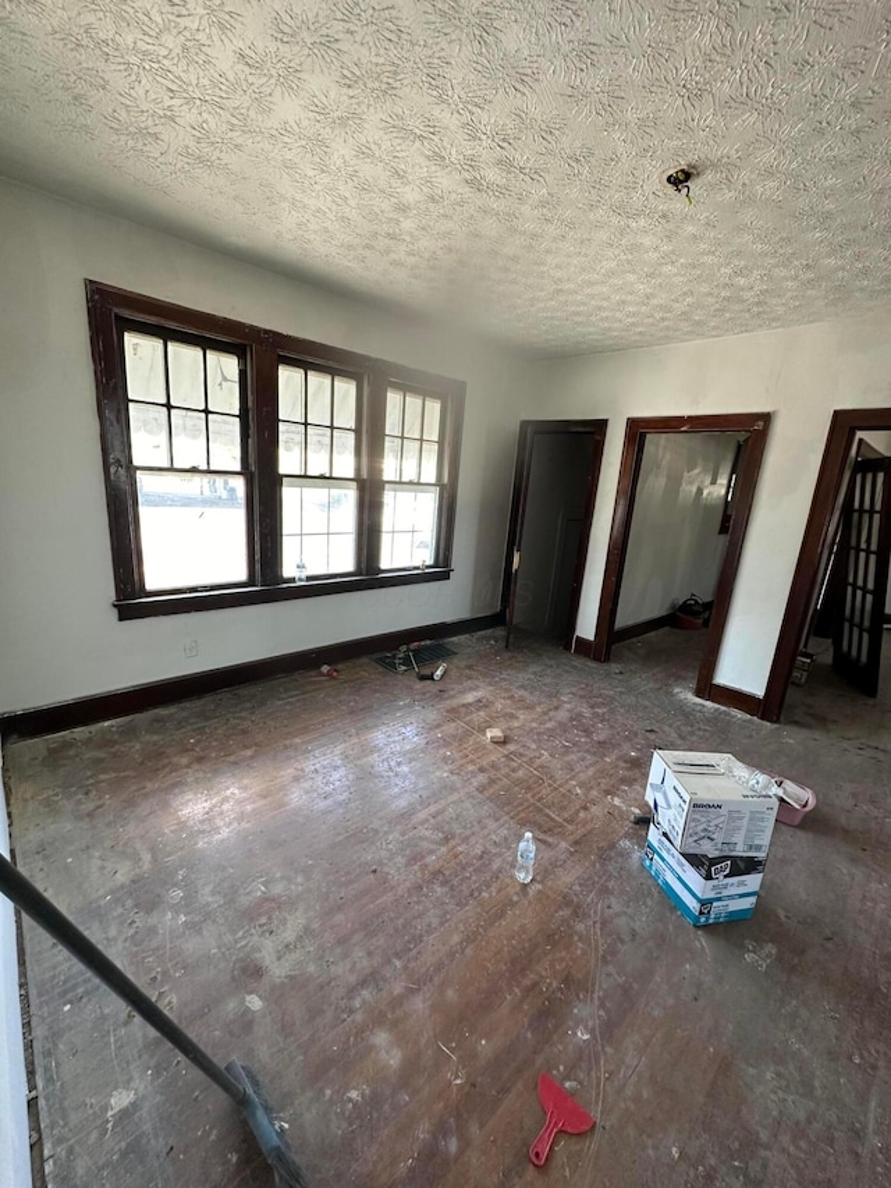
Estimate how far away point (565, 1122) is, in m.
1.146
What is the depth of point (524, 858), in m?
1.855
